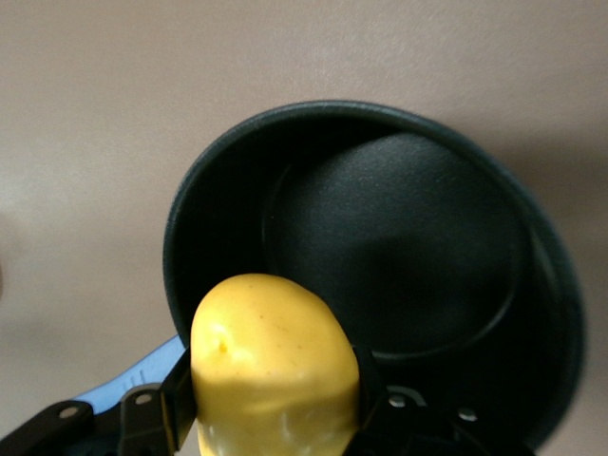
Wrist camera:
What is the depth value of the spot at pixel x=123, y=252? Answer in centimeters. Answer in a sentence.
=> Its depth is about 32.0 cm.
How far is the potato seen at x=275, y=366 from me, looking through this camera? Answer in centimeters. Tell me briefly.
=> Approximately 11.6 cm.
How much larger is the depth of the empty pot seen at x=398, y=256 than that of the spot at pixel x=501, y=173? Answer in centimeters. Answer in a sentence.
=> I'd say 8.4 cm.
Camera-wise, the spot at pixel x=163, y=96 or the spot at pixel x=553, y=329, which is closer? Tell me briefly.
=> The spot at pixel x=553, y=329.
